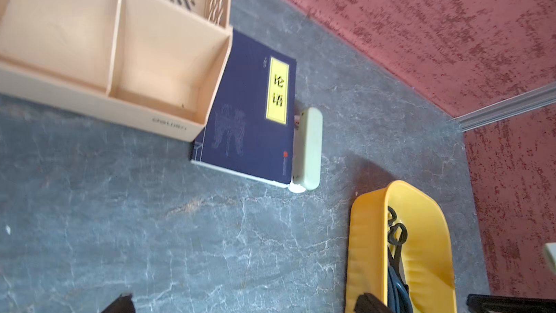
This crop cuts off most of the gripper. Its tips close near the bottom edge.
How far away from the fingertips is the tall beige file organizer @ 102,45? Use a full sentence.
The gap between the jaw tips and the tall beige file organizer @ 102,45 is about 229 mm.
